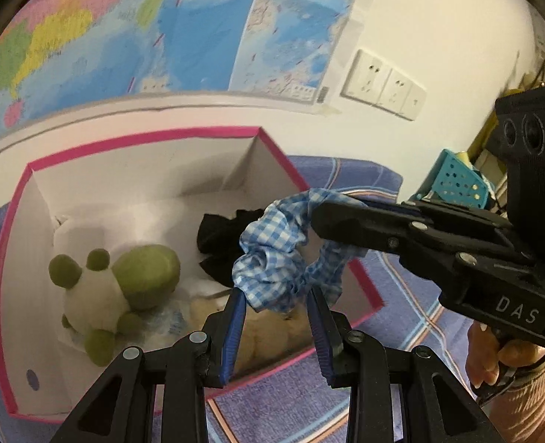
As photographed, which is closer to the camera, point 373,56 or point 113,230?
point 113,230

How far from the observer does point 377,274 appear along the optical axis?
1.031ft

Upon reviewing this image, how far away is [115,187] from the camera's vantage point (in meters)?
0.228

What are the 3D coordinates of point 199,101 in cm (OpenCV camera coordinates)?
(-8.7, -14.2, 23.4)

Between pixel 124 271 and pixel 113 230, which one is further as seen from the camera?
pixel 113 230

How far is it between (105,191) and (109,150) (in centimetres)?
5.9

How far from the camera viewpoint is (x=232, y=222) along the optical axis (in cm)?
25.1

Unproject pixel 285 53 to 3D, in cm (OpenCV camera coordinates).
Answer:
(1.5, -20.9, 22.8)

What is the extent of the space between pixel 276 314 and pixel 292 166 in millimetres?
145

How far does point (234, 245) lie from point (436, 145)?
0.699 m

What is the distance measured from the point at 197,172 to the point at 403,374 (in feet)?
0.944

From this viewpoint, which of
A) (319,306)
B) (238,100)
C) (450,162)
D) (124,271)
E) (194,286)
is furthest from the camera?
(450,162)

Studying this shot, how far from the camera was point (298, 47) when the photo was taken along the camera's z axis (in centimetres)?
22.6

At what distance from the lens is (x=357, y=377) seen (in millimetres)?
58

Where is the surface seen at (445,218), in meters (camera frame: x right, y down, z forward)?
(0.099, -0.003, 0.105)

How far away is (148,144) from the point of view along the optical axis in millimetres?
213

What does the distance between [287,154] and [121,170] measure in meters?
0.250

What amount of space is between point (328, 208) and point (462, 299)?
0.221 feet

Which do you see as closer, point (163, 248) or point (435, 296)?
point (163, 248)

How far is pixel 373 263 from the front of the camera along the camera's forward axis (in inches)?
12.84

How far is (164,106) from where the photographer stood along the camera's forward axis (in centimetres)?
21.7

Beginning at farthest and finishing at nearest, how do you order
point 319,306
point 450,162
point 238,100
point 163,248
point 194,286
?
point 450,162, point 238,100, point 194,286, point 163,248, point 319,306

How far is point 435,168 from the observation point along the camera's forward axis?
0.659 m
